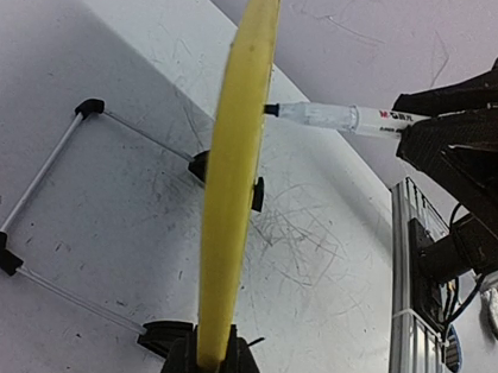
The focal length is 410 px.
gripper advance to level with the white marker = 6.8 centimetres
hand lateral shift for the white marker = right 5.1 centimetres
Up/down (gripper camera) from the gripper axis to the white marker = up
